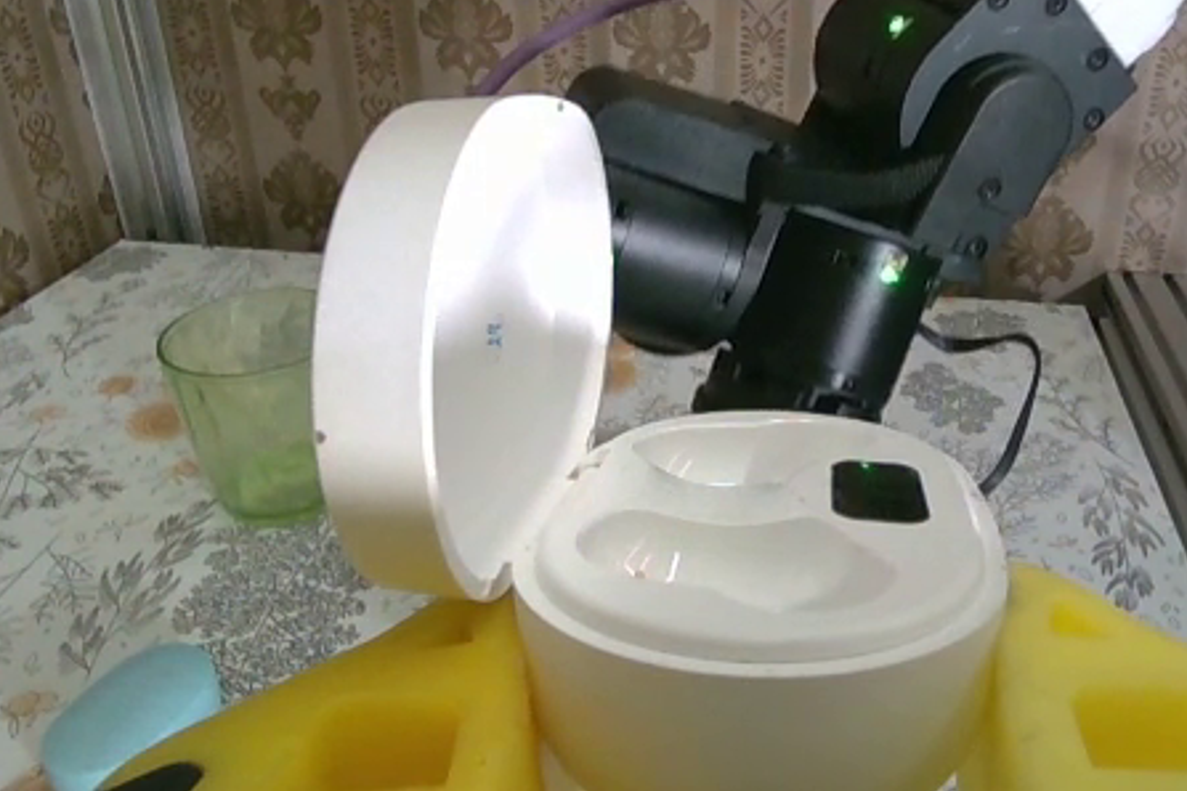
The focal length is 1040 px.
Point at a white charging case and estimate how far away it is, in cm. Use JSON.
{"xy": [768, 646], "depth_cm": 6.7}
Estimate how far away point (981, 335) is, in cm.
67.0
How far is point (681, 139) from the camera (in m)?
0.272
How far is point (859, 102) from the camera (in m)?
0.294
